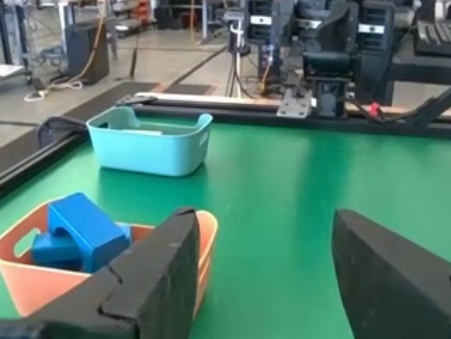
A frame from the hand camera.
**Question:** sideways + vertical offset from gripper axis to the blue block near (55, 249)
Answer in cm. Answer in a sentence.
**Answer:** Aligning the claw with the blue block near (55, 249) in the gripper's own frame takes 13.8 cm left and 13.1 cm down.

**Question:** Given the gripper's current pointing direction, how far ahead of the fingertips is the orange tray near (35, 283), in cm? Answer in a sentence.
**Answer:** The forward offset of the orange tray near (35, 283) from the gripper's fingertips along the gripper's axis is 16.5 cm.

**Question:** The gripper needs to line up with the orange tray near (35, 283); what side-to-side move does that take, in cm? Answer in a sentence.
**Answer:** The sideways correction needed to align the end effector with the orange tray near (35, 283) is 14.2 cm left.

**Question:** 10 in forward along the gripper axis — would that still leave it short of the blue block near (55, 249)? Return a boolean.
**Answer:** false

